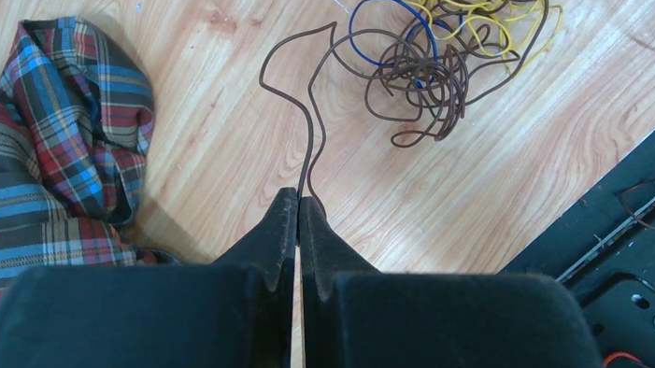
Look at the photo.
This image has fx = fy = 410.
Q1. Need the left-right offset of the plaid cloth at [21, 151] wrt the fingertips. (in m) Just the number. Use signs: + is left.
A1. 0.21

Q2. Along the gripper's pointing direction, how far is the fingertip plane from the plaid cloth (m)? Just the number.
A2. 0.11

